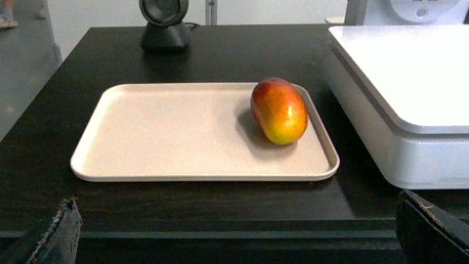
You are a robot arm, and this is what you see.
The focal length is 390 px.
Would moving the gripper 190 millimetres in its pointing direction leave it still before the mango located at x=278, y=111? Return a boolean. true
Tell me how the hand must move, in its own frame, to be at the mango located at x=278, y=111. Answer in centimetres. Move 8.3 centimetres right, 15.9 centimetres down and 32.0 centimetres forward.
